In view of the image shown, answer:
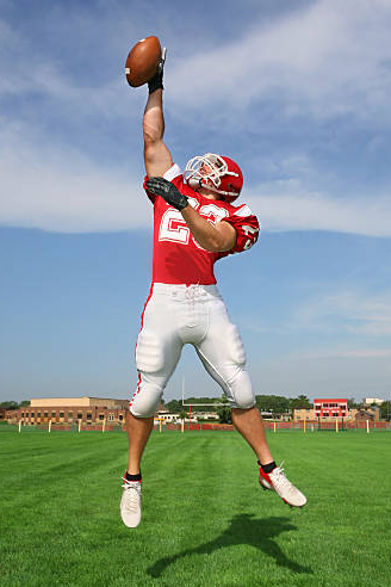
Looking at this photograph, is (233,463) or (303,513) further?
(233,463)

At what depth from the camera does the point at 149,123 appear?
4287 mm

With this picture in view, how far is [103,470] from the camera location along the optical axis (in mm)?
11715

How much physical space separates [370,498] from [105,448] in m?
13.7

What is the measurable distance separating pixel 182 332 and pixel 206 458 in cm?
1265

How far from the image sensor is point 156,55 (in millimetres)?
4207

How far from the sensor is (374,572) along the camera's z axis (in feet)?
13.4

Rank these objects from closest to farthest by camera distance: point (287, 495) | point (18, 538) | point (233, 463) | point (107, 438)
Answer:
point (287, 495), point (18, 538), point (233, 463), point (107, 438)

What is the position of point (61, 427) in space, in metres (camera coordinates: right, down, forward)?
(-12.10, 12.10, 50.63)

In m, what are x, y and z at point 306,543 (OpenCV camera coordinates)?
(1.01, 2.27, 5.05)

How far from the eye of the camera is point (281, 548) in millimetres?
4855

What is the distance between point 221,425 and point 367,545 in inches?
2056

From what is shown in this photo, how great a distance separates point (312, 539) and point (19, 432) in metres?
38.2

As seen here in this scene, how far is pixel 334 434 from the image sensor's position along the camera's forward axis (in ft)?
137

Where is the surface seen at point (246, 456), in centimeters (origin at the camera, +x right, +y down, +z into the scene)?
(154, 495, 1693)

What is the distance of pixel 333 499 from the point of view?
7.95m

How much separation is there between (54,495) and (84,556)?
148 inches

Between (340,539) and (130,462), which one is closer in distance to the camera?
(130,462)

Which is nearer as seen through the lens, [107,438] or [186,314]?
[186,314]

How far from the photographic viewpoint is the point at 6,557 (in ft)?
14.6

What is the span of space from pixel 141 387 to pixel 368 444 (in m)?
24.9

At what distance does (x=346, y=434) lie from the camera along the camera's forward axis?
4283 cm

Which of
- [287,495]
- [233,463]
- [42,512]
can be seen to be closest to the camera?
[287,495]
